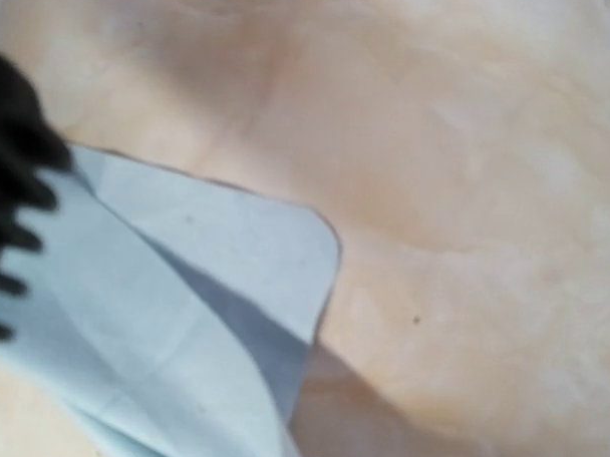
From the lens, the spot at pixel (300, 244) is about 11.0 cm away.
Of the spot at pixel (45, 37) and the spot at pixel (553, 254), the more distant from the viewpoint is the spot at pixel (45, 37).
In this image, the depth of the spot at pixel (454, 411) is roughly 10.1 cm.
